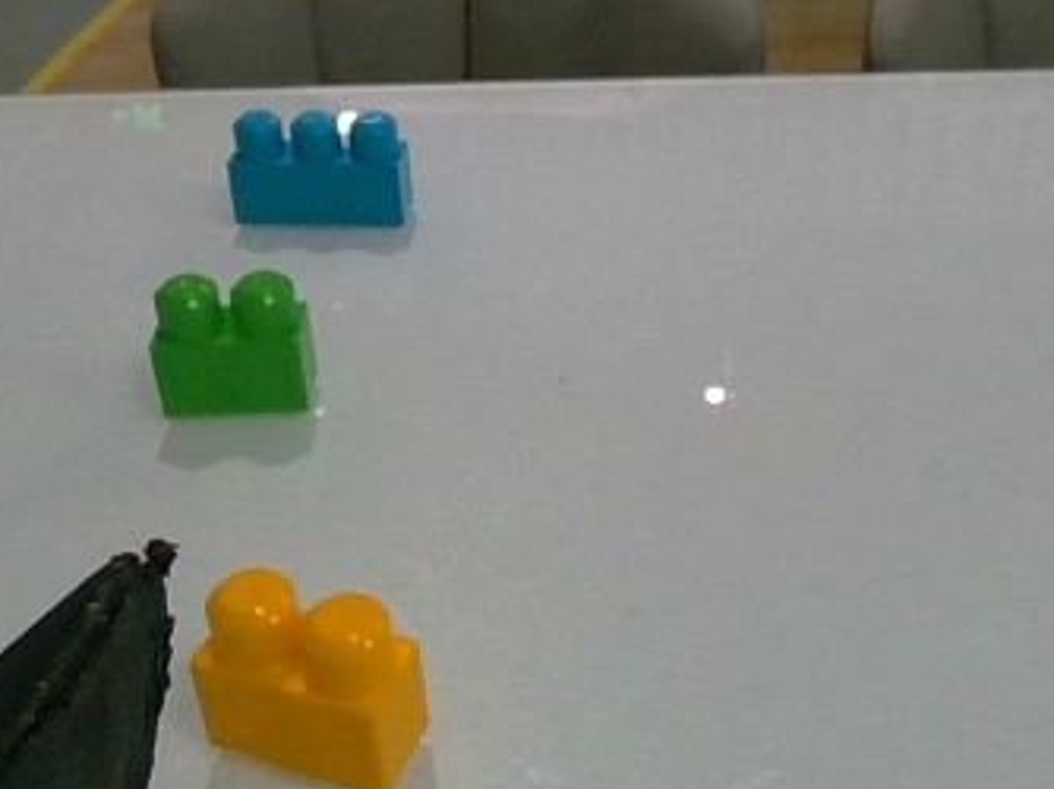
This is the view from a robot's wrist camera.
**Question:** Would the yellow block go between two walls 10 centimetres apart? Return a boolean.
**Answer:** True

